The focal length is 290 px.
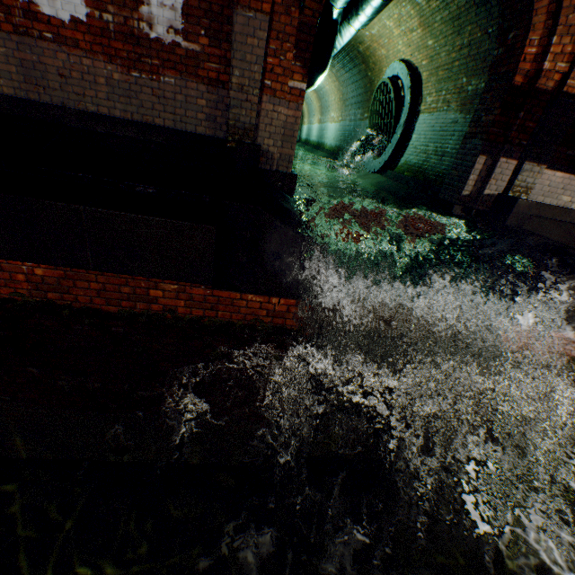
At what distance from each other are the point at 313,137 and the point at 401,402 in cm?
2627

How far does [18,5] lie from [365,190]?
7.54 metres

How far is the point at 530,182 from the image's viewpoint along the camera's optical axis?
16.7ft

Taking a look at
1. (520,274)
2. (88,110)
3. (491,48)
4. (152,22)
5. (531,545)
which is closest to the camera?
(520,274)

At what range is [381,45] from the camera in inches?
388

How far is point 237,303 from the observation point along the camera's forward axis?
3467 mm

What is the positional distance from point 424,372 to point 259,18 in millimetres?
5547

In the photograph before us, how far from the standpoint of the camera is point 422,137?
8.14 metres

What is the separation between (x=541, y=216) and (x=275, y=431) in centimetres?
629

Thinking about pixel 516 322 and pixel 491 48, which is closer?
pixel 516 322

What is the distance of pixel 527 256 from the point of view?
405 centimetres

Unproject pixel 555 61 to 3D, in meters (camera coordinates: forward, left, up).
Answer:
(4.30, -4.01, 3.38)

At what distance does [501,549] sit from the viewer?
5141 mm

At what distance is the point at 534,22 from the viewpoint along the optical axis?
165 inches

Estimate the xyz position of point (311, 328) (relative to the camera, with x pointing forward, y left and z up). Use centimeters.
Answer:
(373, -31, -53)

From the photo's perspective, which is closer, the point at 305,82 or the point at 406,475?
the point at 305,82

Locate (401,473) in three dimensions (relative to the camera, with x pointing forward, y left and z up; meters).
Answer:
(5.45, -2.16, -3.54)

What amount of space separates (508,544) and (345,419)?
12.6ft

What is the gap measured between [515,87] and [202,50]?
4860mm

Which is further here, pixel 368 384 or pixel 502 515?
pixel 502 515

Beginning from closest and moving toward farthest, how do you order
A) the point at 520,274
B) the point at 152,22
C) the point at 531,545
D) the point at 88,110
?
the point at 520,274, the point at 152,22, the point at 88,110, the point at 531,545

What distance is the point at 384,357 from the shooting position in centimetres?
433

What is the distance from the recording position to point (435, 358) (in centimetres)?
441
